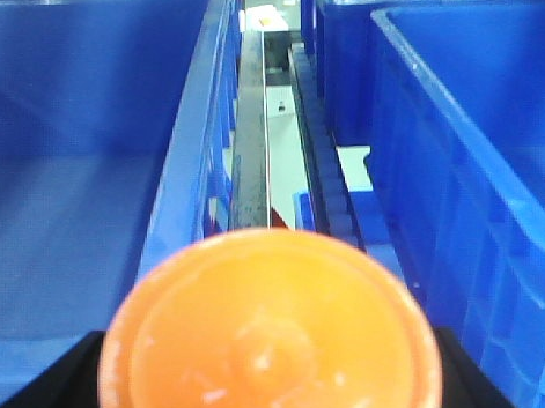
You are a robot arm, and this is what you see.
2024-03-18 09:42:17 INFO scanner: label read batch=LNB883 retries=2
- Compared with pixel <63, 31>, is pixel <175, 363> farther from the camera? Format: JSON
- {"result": false}
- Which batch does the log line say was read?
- LNB883
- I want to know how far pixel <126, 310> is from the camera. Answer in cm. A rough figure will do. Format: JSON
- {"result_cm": 9}
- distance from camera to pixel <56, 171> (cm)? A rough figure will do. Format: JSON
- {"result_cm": 60}
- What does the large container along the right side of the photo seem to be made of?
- It seems to be made of plastic.
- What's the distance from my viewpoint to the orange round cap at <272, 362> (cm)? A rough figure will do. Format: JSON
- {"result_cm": 8}
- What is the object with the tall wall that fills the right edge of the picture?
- A blue plastic bin
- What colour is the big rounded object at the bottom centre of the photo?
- Bright orange
